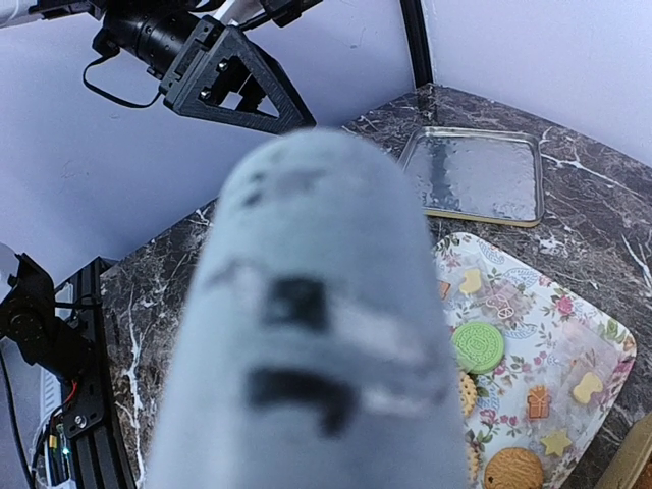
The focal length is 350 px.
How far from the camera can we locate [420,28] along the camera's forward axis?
57.9 cm

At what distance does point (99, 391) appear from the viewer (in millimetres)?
307

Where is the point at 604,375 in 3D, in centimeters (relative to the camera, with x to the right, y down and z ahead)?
(22.1, 10.0, 19.1)

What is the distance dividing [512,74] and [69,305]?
0.763 metres

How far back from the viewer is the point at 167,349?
0.339 m

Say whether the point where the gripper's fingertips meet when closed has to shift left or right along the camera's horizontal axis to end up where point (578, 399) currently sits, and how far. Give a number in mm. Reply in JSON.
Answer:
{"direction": "right", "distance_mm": 192}

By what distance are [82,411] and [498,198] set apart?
52.4cm

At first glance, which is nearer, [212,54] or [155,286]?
[212,54]

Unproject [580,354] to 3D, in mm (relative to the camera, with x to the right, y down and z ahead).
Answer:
(209, 86, 213)

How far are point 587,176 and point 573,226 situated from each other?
0.103 metres

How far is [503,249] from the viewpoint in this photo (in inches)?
12.40

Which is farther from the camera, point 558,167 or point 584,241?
point 558,167

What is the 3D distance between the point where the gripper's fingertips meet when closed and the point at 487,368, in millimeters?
190

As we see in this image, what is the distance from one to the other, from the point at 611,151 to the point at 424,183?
29.8 cm

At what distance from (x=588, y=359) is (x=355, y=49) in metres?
0.591

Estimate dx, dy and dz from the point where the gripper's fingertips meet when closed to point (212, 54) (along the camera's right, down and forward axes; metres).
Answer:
(-0.064, -0.168, 0.090)

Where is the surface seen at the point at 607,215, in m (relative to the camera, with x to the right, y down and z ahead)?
(0.327, -0.034, 0.297)

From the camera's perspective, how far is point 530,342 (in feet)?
0.785

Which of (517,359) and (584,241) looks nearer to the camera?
(517,359)

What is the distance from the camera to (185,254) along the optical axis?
445 mm

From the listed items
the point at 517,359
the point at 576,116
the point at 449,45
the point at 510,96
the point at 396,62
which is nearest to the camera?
the point at 517,359

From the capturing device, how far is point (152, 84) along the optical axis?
0.428 meters

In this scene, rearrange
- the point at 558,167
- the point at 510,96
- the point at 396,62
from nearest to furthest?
1. the point at 558,167
2. the point at 510,96
3. the point at 396,62

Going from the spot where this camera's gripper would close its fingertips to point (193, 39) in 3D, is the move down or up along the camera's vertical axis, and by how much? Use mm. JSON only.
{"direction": "up", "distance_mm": 191}

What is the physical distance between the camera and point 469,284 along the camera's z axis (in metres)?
0.292

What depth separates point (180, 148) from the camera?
50.1 cm

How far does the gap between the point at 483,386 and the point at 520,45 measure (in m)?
0.516
